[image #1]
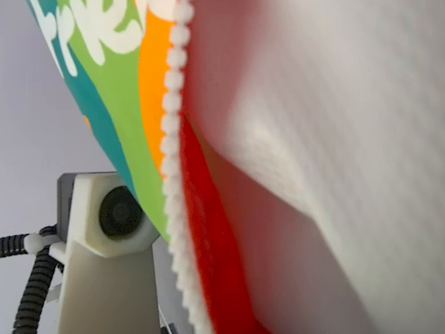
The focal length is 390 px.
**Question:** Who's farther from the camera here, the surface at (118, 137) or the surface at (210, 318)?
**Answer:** the surface at (118, 137)

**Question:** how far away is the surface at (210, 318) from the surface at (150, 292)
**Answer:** 10.2 cm

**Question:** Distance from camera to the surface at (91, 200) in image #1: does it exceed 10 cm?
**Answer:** yes

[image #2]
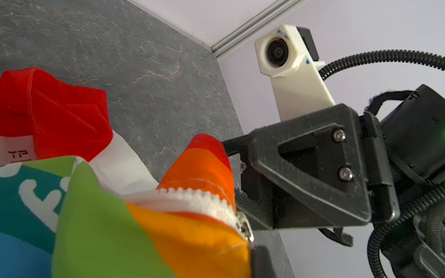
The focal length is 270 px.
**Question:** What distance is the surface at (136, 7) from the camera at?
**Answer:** 54.7 cm

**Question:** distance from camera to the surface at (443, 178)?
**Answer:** 20.6 cm

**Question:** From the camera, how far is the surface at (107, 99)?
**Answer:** 39.2 cm

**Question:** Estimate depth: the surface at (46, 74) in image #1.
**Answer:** 52.0 cm

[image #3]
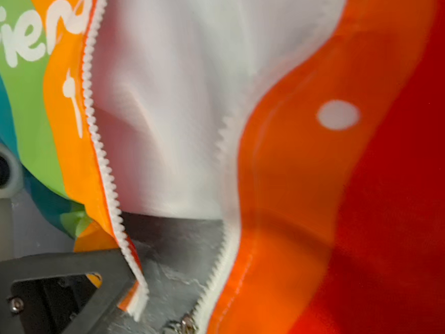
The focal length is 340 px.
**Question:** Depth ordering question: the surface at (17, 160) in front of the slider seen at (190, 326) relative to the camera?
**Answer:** no

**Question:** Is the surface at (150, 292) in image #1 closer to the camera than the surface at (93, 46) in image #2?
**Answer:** yes

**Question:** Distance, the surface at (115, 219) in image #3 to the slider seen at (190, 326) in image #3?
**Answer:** 6.2 cm

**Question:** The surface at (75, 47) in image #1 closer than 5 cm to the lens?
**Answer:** no

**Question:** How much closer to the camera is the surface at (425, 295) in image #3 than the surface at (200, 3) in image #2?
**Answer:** 56.2 cm

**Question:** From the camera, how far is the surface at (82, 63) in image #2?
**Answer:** 37.9 cm

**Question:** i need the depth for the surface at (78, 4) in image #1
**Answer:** 11.3 cm

